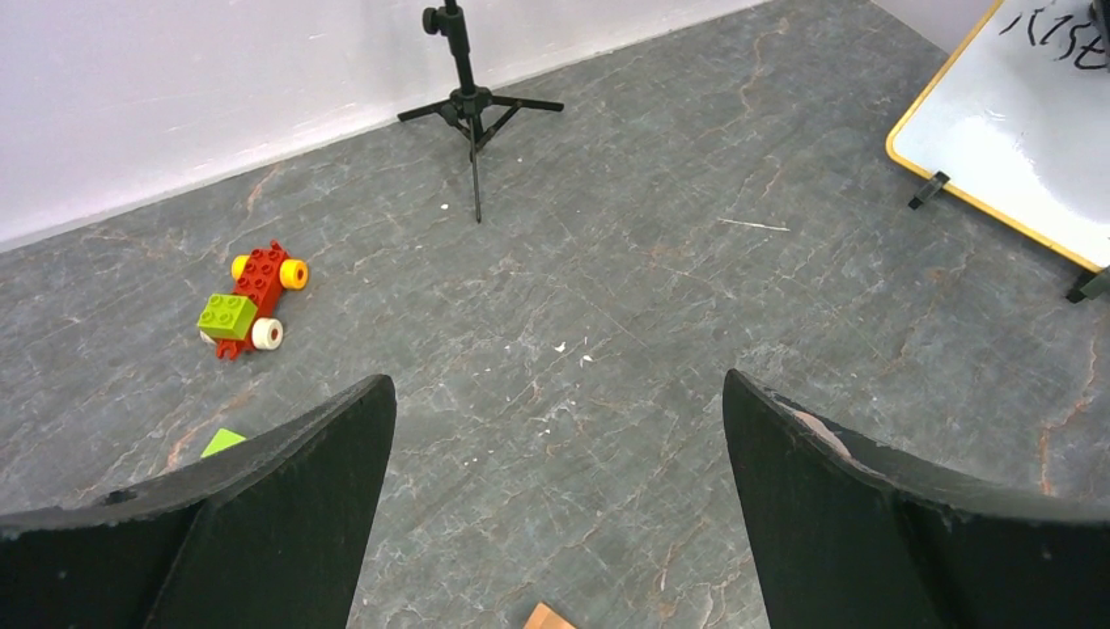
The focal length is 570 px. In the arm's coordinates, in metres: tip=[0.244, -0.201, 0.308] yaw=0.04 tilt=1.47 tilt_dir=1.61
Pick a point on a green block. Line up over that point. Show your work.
Green block: pixel (229, 313)
Spot straight below the gripper: (573, 576)
Offset right in the picture ~ -0.277 m
Offset up in the picture ~ 0.193 m
Picture right, in the arm's axes = (cos(yaw), sin(yaw)) = (cos(0.04), sin(0.04)) = (0.999, 0.040)
Picture up, in the arm's axes = (-sin(yaw), cos(yaw)) = (-0.040, 0.999)
Move = offset right * picture right + offset up * picture up = -0.277 * (0.999, 0.040) + 0.193 * (-0.040, 0.999) = (-0.284, 0.182) m
Target = tip + move = (0.244, -0.201) + (-0.284, 0.182) = (-0.040, -0.019) m
Distance to move = sqrt((-0.284)**2 + 0.182**2) = 0.337 m
Lined up to begin with (within 0.02 m)? 0.337 >= 0.02, so no
